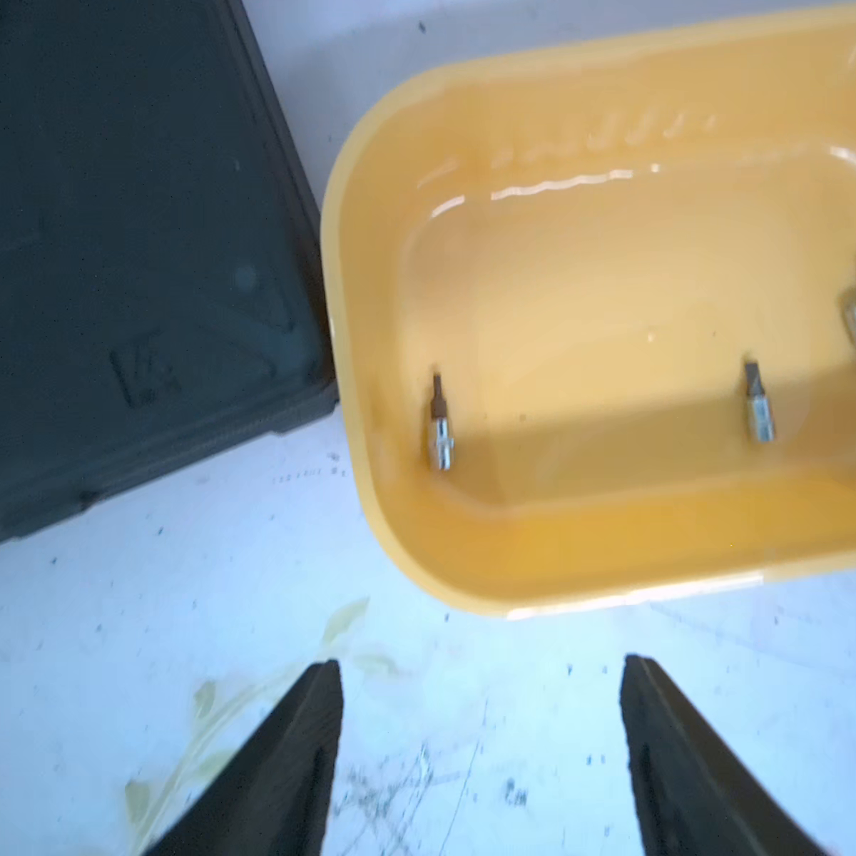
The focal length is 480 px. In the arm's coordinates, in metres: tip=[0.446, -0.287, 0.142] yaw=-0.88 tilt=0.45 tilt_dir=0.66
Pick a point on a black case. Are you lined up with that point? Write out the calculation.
Black case: at (69, 322)
Where the gripper would land: (479, 563)
Offset right in the picture ≈ -0.127 m
Offset up in the picture ≈ 0.077 m
Picture right, in the arm's axes = (cos(yaw), sin(yaw)) = (cos(-0.88), sin(-0.88)) = (0.637, -0.771)
Picture up, in the arm's axes = (-sin(yaw), cos(yaw)) = (0.771, 0.637)
Move = offset right * picture right + offset up * picture up = -0.127 * (0.637, -0.771) + 0.077 * (0.771, 0.637) = (-0.022, 0.147) m
New position = tip + move = (0.446, -0.287) + (-0.022, 0.147) = (0.424, -0.140) m
Distance to move = sqrt((-0.022)^2 + 0.147^2) = 0.149 m
Lined up (within 0.02 m)? 0.149 >= 0.02, so no
